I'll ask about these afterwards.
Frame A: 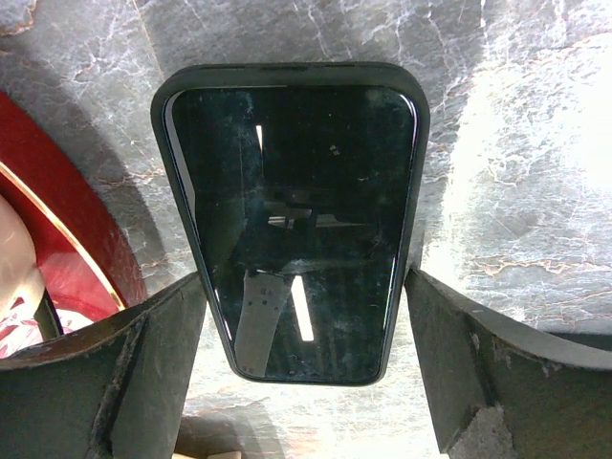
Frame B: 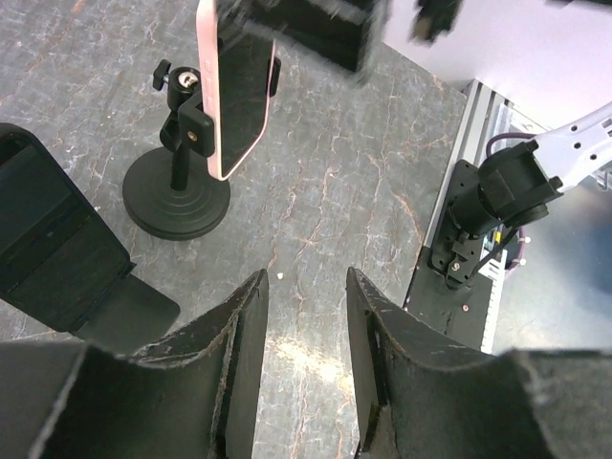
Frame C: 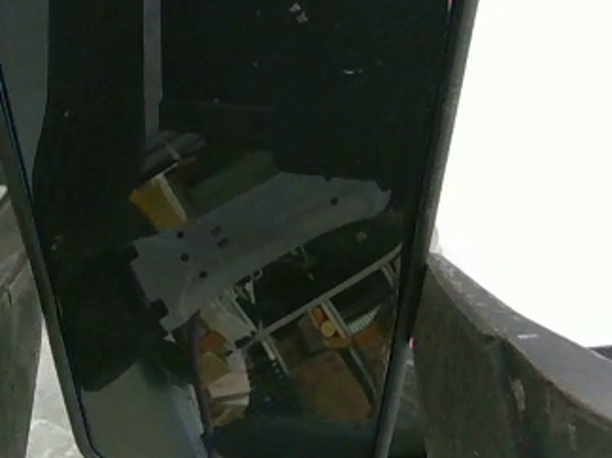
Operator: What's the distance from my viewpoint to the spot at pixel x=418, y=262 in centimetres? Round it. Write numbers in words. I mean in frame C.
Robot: Thirteen centimetres
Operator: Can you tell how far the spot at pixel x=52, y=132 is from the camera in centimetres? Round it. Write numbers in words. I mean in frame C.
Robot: Eleven centimetres
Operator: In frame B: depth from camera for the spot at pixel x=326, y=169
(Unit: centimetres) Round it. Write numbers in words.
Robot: Fifty centimetres
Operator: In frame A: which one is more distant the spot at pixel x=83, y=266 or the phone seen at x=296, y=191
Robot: The spot at pixel x=83, y=266
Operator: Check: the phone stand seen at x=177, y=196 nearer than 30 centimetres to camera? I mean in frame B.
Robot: No
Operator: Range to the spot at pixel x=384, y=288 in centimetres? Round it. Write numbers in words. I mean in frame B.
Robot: Forty-six centimetres
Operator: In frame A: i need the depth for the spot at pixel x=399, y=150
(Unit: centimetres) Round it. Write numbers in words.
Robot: Ten centimetres
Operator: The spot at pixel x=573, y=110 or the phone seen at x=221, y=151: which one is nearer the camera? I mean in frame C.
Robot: The phone seen at x=221, y=151
